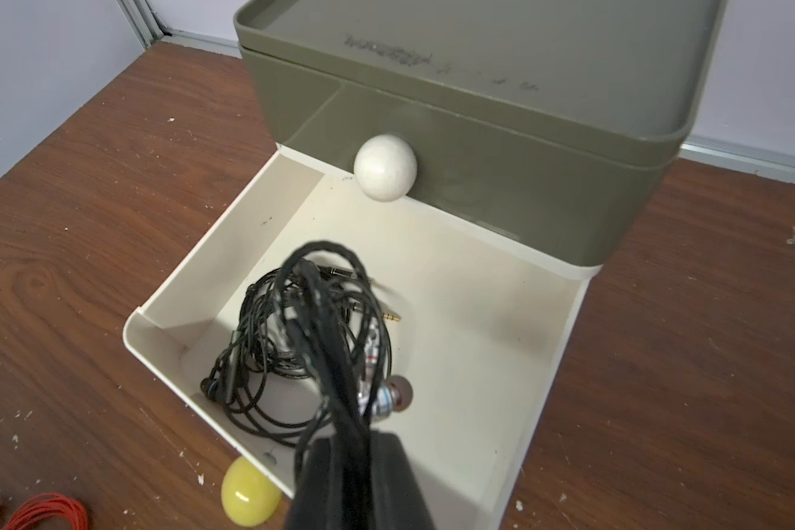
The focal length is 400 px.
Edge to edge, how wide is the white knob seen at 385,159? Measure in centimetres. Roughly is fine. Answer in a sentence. To fit around the white knob seen at 385,159, the fingers should spread 3cm.
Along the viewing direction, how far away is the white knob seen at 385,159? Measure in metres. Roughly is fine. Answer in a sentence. The depth of the white knob seen at 385,159 is 0.17m.
